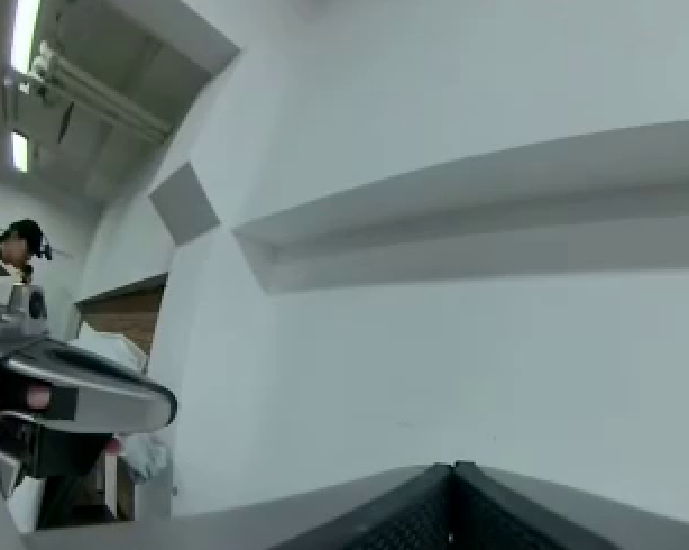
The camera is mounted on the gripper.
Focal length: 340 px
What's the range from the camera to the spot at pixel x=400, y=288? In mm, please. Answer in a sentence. Judging by eye, the spot at pixel x=400, y=288 is 711 millimetres from the camera.
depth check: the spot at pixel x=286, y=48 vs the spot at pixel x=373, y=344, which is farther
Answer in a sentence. Comparing how far the spot at pixel x=286, y=48 and the spot at pixel x=373, y=344 are from the camera, the farther is the spot at pixel x=286, y=48.
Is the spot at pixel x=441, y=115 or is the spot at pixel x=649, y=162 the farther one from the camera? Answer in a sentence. When the spot at pixel x=441, y=115 and the spot at pixel x=649, y=162 are compared by camera distance, the farther is the spot at pixel x=441, y=115.
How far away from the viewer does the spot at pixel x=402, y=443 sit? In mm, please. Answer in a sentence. The spot at pixel x=402, y=443 sits 588 millimetres from the camera.
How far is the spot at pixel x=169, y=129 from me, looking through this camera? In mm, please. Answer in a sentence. From the lens, the spot at pixel x=169, y=129 is about 2855 millimetres away.
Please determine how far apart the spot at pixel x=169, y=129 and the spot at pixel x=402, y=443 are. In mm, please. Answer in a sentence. Going straight from the spot at pixel x=169, y=129 to the spot at pixel x=402, y=443 covers 3186 millimetres.
